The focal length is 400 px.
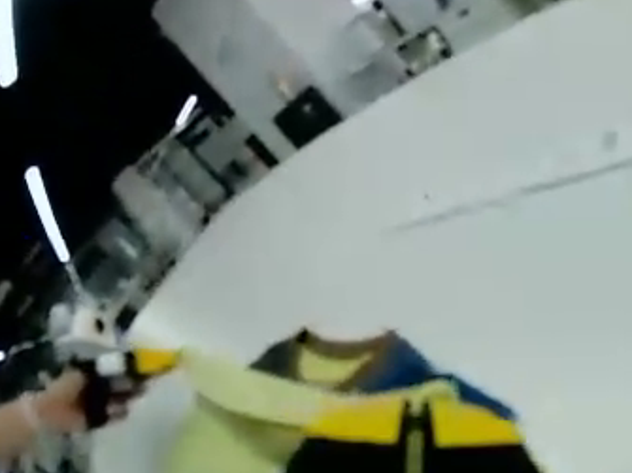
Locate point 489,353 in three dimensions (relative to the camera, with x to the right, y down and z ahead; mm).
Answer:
(97, 70, 206)

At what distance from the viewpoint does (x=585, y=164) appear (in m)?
0.24

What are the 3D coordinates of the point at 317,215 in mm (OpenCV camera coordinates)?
(3, -34, 652)

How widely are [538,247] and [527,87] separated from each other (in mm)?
295

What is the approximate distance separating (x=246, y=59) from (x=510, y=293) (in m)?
3.03

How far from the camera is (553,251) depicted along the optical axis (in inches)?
8.63

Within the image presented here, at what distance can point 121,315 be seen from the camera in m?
4.83

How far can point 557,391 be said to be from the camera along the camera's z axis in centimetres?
15.5

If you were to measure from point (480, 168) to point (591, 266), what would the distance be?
19.7 centimetres

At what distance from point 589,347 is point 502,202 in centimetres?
16.8

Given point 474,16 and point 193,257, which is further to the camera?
point 474,16

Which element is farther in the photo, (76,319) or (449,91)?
(449,91)

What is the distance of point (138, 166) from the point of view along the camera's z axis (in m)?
5.63

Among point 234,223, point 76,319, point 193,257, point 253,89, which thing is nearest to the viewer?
point 76,319

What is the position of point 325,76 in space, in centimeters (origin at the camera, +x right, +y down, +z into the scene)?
(3.2, -113.6, 266.9)

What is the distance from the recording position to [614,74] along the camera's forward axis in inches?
11.41

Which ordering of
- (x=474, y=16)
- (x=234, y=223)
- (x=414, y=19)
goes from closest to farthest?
(x=234, y=223) → (x=474, y=16) → (x=414, y=19)

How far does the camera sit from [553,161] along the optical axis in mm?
280

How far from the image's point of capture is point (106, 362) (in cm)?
38.1

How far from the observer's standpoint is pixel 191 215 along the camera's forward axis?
5934 millimetres

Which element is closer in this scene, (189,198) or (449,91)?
(449,91)

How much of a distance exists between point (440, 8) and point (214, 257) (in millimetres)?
1897

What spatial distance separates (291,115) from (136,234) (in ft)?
12.73
